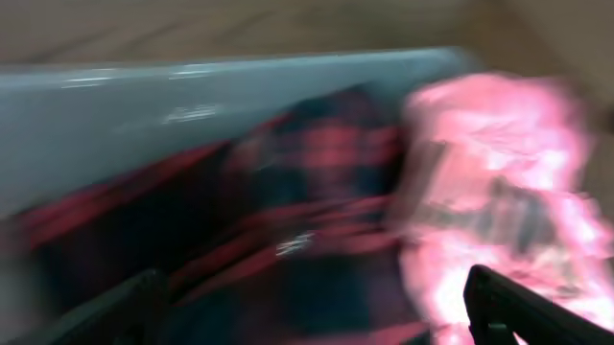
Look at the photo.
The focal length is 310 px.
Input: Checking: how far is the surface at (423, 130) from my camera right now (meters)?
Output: ~0.242 meters
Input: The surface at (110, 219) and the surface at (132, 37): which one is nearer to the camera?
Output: The surface at (110, 219)
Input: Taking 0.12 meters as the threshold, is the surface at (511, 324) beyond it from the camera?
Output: Nope
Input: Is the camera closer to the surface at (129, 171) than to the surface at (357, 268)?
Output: Nope
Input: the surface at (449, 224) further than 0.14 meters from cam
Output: Yep
